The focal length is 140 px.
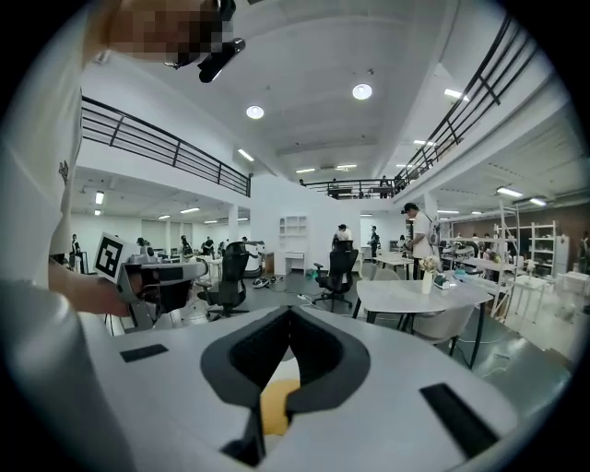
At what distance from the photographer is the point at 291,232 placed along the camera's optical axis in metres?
4.625

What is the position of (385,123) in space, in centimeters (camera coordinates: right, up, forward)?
(369.4, 455.0, 391.9)

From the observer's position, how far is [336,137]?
5562 millimetres

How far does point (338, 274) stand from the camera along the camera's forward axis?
204.5 centimetres

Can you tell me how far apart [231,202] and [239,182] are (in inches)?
43.68

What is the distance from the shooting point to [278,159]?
7511 millimetres

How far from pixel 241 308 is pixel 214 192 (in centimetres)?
327.7

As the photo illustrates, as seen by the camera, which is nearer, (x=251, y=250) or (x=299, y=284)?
(x=299, y=284)

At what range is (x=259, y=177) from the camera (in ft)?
16.686

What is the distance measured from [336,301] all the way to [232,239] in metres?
3.636

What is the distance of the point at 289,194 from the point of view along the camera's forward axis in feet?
15.405

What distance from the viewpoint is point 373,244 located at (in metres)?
5.566

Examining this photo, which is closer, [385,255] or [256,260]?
[385,255]

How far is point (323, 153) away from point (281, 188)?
13.446 ft

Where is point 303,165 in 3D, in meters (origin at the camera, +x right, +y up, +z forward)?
(0.747, 4.605, 8.164)

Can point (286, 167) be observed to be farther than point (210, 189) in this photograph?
Yes

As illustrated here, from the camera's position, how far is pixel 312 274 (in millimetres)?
4193

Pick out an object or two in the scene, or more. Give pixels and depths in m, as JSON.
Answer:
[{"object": "round counter", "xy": [416, 296], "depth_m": 0.836}]
